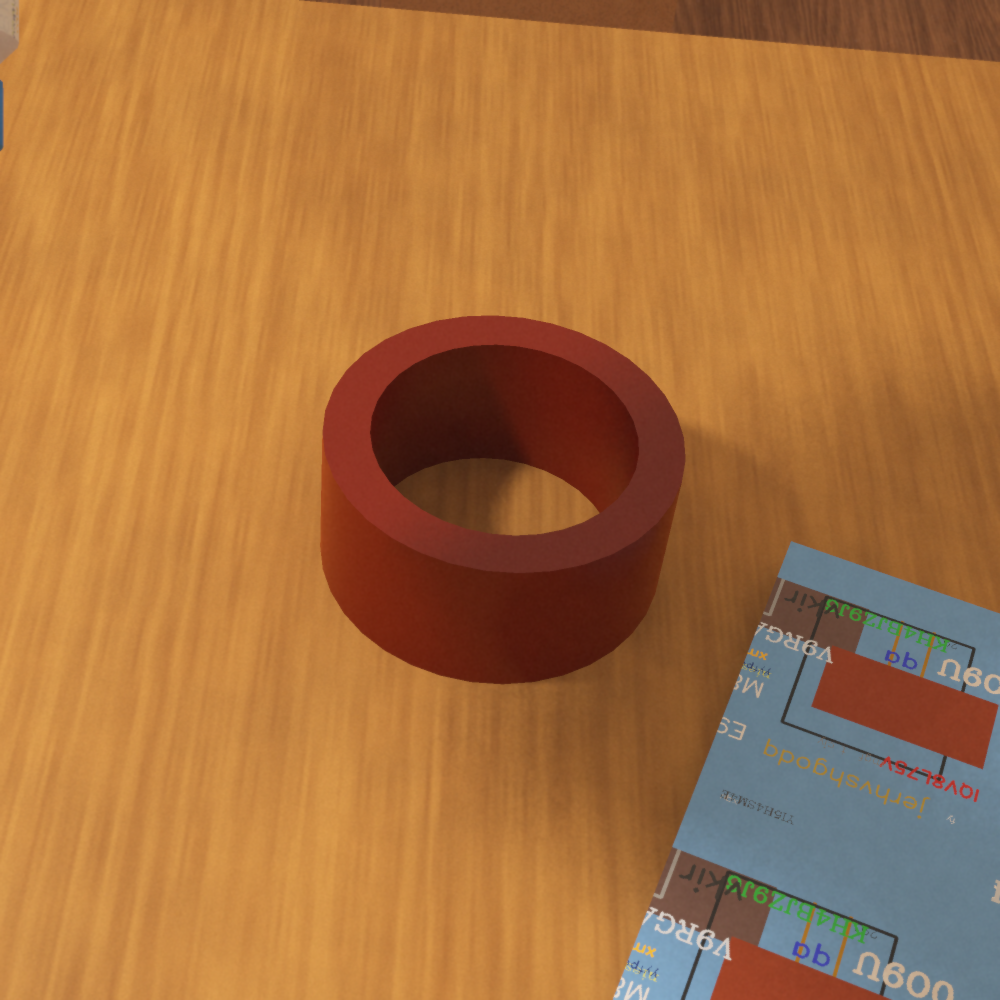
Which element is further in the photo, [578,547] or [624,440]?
[624,440]

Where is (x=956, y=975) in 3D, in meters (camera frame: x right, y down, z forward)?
(0.111, 0.116, 0.421)

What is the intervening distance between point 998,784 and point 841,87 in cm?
35.1

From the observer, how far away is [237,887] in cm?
43.5

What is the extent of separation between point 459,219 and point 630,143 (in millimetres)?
86

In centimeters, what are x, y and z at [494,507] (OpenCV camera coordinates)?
(-0.2, 0.2, 53.2)

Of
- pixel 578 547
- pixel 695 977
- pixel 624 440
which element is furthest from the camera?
pixel 624 440

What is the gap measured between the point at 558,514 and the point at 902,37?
1.853 meters

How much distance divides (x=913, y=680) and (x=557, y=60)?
1.097 ft

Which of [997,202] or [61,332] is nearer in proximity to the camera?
[61,332]

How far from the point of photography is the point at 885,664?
48.7cm

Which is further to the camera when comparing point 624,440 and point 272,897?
point 624,440

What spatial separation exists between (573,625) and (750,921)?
0.308 feet

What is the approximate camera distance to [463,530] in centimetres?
46.0

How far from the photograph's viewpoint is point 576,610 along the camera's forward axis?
469mm

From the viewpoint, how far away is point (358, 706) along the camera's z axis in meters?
0.476

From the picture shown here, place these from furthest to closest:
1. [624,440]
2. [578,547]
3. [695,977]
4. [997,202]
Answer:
[997,202] → [624,440] → [578,547] → [695,977]

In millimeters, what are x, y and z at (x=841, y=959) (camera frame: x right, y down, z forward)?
(83, 112, 422)

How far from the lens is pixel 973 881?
1.444 ft

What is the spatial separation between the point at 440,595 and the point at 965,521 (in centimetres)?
18.5

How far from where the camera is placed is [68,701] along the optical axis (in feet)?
1.539

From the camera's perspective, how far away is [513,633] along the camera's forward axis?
47.0 cm

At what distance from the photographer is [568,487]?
54.1 cm
